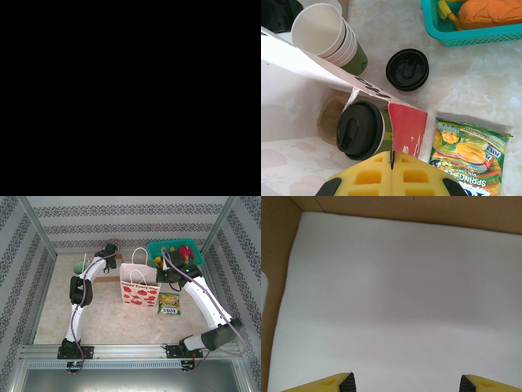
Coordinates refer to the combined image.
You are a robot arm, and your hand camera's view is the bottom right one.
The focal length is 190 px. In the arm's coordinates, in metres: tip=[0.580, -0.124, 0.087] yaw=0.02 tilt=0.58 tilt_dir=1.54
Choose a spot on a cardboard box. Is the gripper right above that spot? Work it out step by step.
Cardboard box: at (273, 268)
Spot straight below the gripper: (405, 366)
Error right in the image ≈ -0.101 m
Error up in the image ≈ 0.074 m
Image right, in the arm's axes = (cos(yaw), sin(yaw)) = (cos(0.02), sin(0.02)) = (1.000, 0.020)
Image up, in the arm's axes = (-sin(yaw), cos(yaw)) = (-0.020, 1.000)
Move = error right × image right + error up × image up = -0.101 × (1.000, 0.020) + 0.074 × (-0.020, 1.000) = (-0.102, 0.072) m
Goal = tip + move = (0.580, -0.124) + (-0.102, 0.072) = (0.478, -0.052) m
Distance to move = √((-0.102)² + 0.072²) = 0.125 m
Lined up (within 0.02 m)? 0.125 ≥ 0.02, so no
